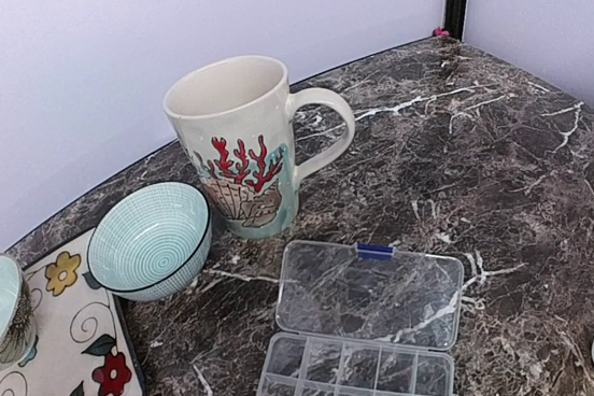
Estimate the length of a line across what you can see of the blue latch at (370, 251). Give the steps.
Physical size ≈ 2.6 cm
Edge pixels: (357, 250), (393, 254)
Apparent size = sqrt((393 - 357)^2 + (254 - 250)^2) = 36 px
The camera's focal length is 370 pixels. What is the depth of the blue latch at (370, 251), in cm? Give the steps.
Distance = focal length * physical size / apparent size = 370 * 2.6 / 36 = 26.7 cm
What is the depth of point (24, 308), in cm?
22.6
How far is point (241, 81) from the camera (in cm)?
27.2
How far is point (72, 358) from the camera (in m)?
0.252
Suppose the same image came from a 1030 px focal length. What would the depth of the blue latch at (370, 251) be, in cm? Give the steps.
Distance = focal length * physical size / apparent size = 1030 * 2.6 / 36 = 74.4 cm
